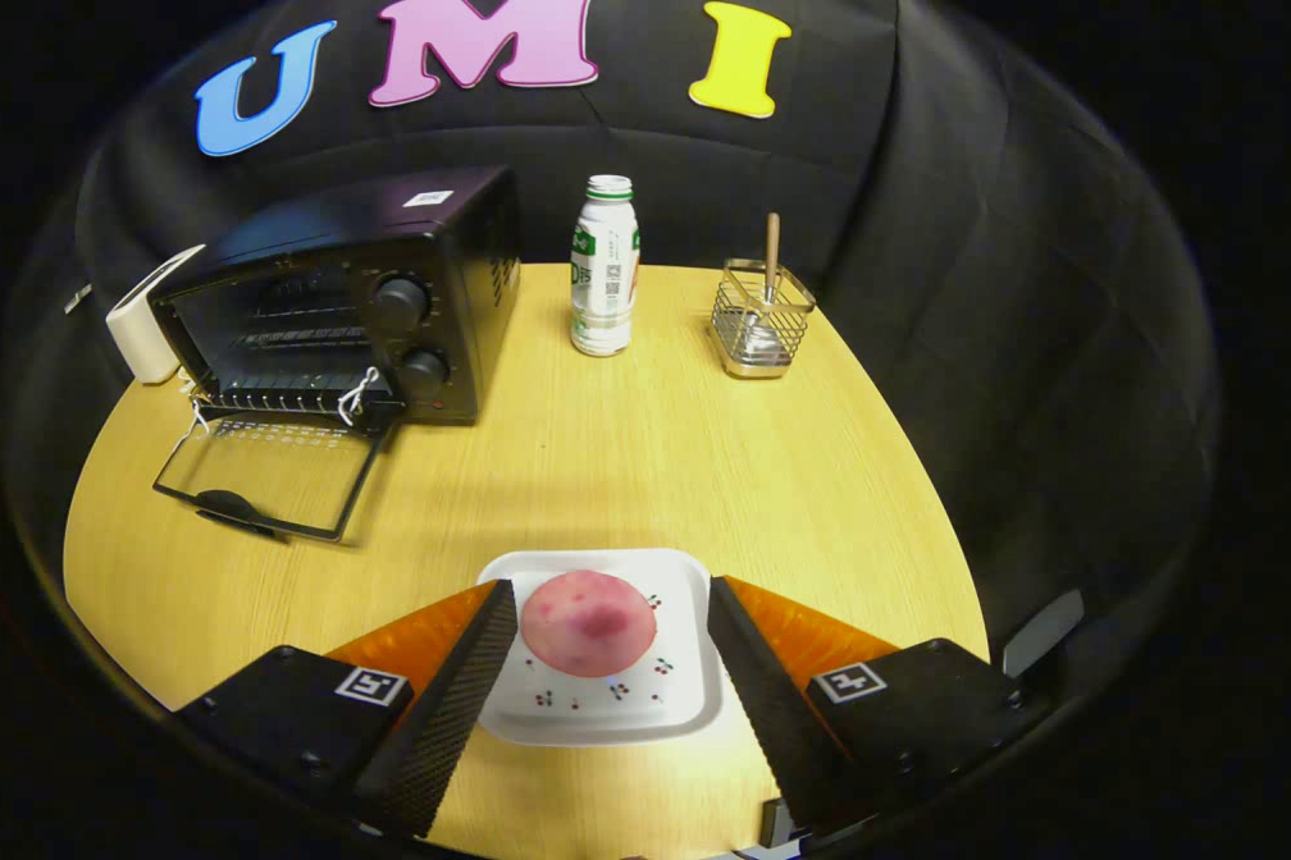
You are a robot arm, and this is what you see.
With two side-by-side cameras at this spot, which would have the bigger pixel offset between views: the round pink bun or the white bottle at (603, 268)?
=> The round pink bun
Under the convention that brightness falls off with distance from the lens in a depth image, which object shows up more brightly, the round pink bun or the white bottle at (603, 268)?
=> The round pink bun
